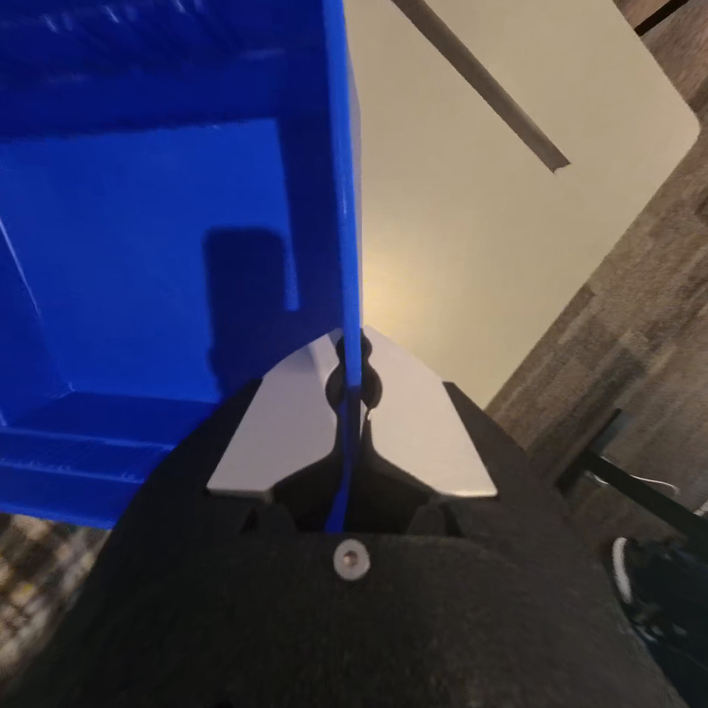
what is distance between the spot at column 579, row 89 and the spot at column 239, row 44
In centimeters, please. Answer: The distance is about 47.3 centimeters.
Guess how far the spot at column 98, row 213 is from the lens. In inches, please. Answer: It's 7.5 inches away.
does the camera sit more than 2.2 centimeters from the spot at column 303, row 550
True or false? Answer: true
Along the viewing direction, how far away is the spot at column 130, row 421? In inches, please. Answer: The spot at column 130, row 421 sits about 8.7 inches away.
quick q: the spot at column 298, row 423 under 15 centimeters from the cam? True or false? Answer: true
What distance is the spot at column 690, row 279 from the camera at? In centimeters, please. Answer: Roughly 131.4 centimeters.
